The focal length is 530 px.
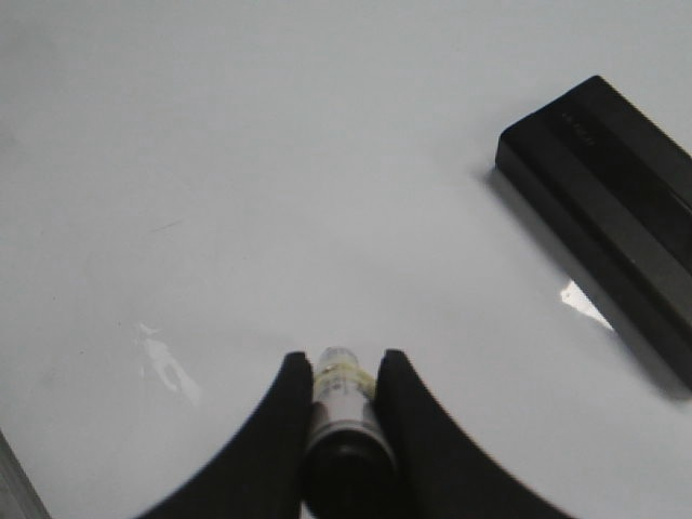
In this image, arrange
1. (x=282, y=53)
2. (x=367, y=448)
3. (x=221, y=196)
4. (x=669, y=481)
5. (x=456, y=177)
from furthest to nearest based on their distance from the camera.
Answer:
1. (x=282, y=53)
2. (x=221, y=196)
3. (x=456, y=177)
4. (x=669, y=481)
5. (x=367, y=448)

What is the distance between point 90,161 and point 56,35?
5.08 inches

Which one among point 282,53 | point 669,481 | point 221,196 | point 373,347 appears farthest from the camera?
point 282,53

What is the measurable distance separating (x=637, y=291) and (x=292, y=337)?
14.1cm

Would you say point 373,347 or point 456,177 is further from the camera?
point 456,177

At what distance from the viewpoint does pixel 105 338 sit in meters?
0.264

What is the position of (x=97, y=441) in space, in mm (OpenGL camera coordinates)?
(-114, -88, -242)

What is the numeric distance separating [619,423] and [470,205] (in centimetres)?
10.7

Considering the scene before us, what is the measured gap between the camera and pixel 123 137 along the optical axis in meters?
0.321

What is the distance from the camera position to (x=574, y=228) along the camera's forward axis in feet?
0.694

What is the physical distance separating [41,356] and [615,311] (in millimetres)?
268

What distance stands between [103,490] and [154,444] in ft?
0.091

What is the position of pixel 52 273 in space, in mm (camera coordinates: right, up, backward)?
(-161, -14, -289)

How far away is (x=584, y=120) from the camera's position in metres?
0.221

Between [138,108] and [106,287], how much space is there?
0.388 ft

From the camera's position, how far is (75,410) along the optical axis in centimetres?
25.1

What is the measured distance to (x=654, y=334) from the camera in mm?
196

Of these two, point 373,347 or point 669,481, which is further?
point 373,347

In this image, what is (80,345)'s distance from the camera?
0.265m

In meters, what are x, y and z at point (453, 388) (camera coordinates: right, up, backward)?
(0.042, -0.057, -0.215)

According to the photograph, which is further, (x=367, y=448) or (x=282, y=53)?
(x=282, y=53)

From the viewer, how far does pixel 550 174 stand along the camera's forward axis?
21.6 centimetres

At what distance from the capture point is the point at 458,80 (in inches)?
10.98
